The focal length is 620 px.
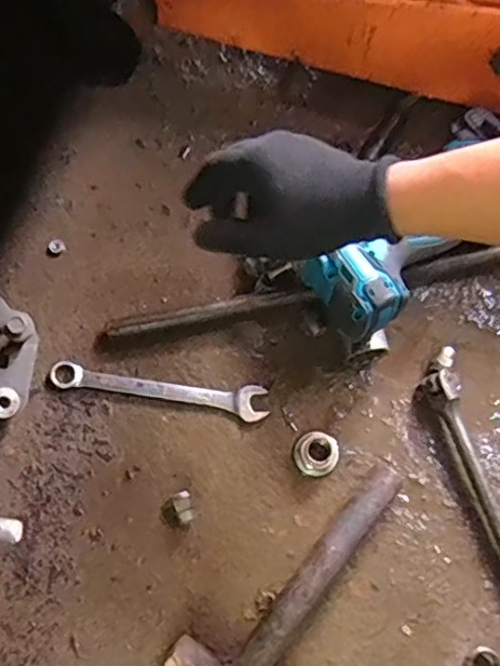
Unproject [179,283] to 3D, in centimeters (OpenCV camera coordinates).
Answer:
(-7.1, -4.8, 62.7)

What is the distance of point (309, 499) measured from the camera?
56.3cm

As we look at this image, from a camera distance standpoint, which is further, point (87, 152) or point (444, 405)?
point (87, 152)

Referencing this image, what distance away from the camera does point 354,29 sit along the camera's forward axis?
618mm

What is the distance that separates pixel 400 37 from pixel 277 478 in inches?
16.85

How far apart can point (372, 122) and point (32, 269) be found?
38.1cm

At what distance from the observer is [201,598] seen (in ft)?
1.730

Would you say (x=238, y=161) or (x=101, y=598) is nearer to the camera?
(x=238, y=161)

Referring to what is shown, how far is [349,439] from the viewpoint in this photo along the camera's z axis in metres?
0.579

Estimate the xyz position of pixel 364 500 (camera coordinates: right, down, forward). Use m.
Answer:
(0.101, 0.148, 0.533)

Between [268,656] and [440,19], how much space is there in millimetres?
570

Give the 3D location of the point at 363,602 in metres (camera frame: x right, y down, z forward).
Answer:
(0.102, 0.241, 0.532)

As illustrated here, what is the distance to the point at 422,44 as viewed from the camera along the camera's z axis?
1.988 ft

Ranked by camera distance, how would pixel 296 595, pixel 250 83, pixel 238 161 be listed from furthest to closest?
pixel 250 83 → pixel 296 595 → pixel 238 161

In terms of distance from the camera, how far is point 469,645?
1.702ft

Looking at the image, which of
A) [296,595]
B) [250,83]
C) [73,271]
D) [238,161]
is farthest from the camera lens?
[250,83]

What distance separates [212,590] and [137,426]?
0.164m

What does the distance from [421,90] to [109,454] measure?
47.9 centimetres

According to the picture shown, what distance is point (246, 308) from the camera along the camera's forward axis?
1.964 feet

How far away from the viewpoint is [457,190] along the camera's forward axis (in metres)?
0.368

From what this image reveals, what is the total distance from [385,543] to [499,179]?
33.8cm

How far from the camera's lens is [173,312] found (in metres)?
0.592

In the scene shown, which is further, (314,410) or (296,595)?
(314,410)
